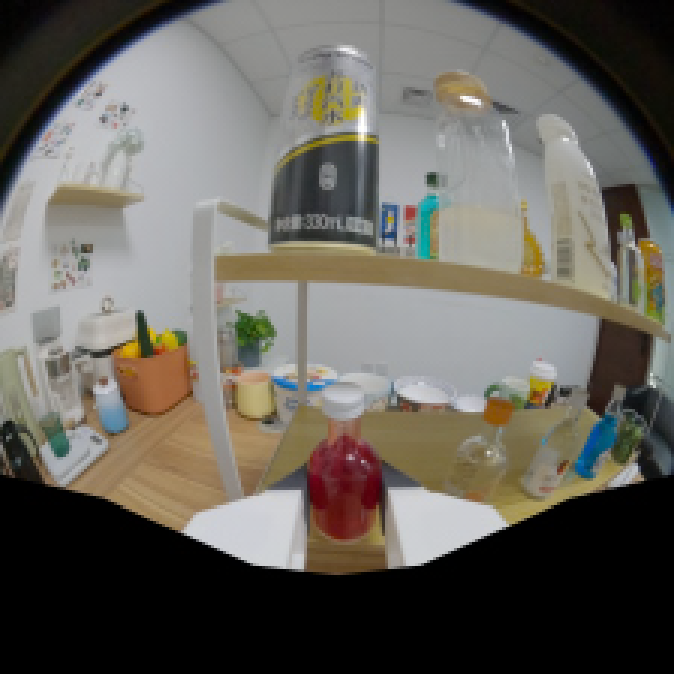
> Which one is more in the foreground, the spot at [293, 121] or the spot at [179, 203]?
spot at [293, 121]
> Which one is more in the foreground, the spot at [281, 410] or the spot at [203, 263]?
spot at [203, 263]
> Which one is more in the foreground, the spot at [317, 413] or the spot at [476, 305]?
spot at [317, 413]
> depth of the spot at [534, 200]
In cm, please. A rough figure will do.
157
